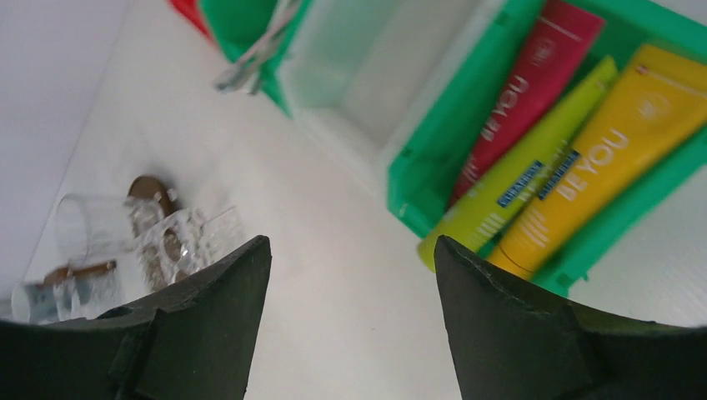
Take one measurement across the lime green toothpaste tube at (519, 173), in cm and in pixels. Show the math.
Physical size: about 14.4 cm
Edge pixels: (427, 266), (614, 80)
Size in the image = sqrt((614 - 427)^2 + (266 - 80)^2) = 264 px
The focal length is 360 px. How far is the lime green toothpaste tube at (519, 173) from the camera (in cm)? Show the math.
Distance from the camera = focal length * physical size / size in the image = 360 * 14.4 / 264 = 19.6 cm
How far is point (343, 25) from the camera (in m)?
0.279
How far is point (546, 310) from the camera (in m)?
0.074
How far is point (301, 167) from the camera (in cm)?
36.9
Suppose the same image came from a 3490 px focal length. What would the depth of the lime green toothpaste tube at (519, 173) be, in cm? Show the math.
Distance from the camera = focal length * physical size / size in the image = 3490 * 14.4 / 264 = 190.4 cm
